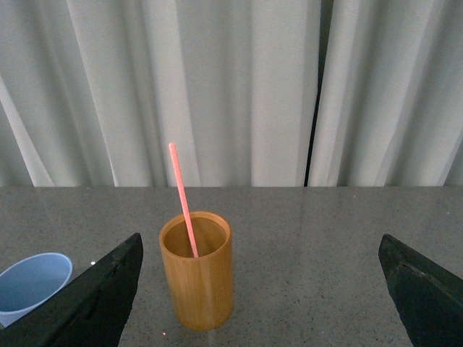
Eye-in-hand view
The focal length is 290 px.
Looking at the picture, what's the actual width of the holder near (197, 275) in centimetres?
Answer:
7.3 cm
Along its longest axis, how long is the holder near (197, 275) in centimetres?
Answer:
14.5 cm
